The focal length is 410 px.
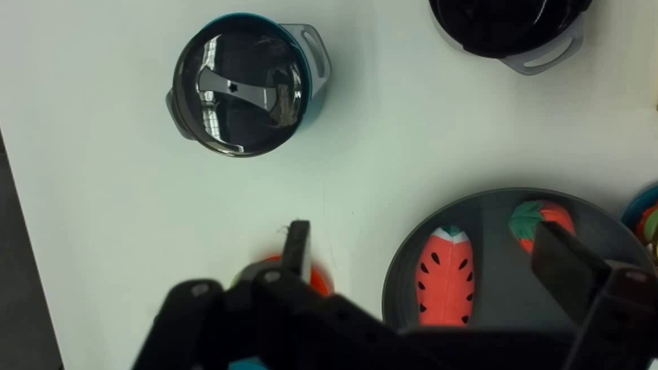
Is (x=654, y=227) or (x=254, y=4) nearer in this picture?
(x=654, y=227)

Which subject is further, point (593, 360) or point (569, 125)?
point (569, 125)

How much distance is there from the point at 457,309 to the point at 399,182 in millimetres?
130

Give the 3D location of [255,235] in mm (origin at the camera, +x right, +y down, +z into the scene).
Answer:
(-82, 56, 466)

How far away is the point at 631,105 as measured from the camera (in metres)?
0.352

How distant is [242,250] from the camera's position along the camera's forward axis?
475 millimetres

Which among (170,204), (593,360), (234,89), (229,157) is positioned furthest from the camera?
(170,204)

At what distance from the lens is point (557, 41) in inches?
10.87

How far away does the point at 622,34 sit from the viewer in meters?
0.342

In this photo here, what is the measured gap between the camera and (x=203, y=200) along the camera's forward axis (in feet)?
1.547

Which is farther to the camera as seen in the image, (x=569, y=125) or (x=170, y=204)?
(x=170, y=204)

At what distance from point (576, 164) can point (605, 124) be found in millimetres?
41

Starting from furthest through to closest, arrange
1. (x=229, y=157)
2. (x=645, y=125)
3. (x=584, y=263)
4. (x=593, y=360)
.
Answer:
(x=229, y=157)
(x=645, y=125)
(x=584, y=263)
(x=593, y=360)

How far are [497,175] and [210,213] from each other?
309 mm

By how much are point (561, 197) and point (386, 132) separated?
16.8cm

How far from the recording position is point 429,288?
14.27 inches

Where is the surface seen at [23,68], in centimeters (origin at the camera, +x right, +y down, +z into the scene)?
(-35.0, -13.4, 48.3)

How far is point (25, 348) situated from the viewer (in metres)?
1.076

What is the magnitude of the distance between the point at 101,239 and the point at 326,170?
0.304 m

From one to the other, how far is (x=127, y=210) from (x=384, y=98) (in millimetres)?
331

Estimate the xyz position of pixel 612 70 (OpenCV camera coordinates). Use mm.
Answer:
(244, -99, 349)

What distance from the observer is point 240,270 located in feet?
1.584

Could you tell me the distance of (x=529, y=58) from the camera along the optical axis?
294 mm
